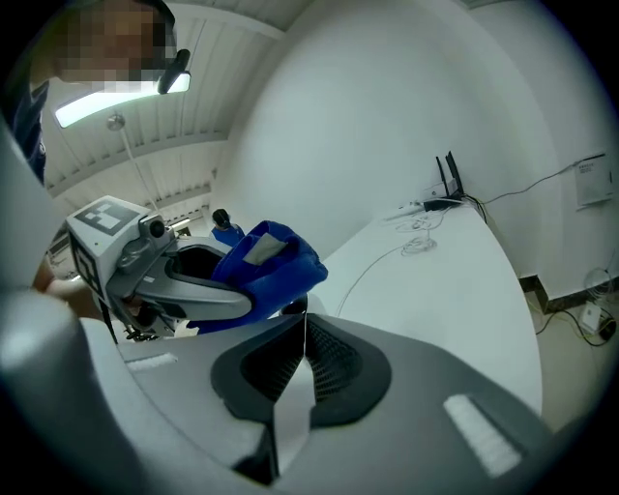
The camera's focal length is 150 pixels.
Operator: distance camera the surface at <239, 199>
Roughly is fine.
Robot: 215 cm.
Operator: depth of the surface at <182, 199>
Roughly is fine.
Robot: 253 cm.
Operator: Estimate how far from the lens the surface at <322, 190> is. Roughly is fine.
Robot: 116 cm.
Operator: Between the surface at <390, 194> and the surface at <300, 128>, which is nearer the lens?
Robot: The surface at <390, 194>.
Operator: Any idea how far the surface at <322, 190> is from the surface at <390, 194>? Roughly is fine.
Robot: 53 cm.
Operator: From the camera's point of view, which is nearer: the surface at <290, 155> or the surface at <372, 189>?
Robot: The surface at <372, 189>.
